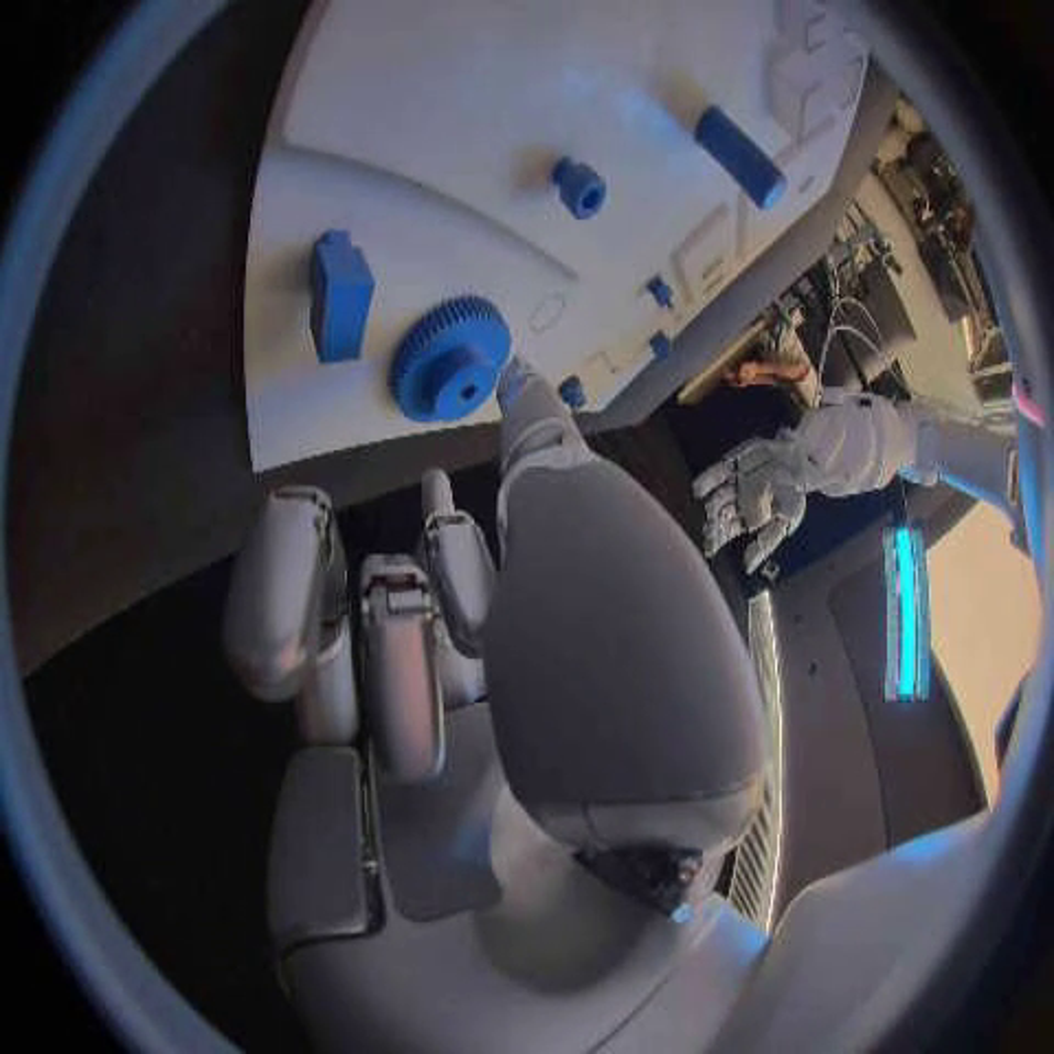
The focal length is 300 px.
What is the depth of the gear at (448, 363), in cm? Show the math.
Real size ≈ 5.6 cm
Endpoints: (420, 419), (481, 298)
Size in pixels = sqrt((481 - 420)^2 + (419 - 298)^2) = 136 px
Distance = focal length * real size / size in pixels = 300 * 5.6 / 136 = 12.4 cm
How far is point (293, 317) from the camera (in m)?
0.072
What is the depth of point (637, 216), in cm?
10.8
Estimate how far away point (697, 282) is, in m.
0.197
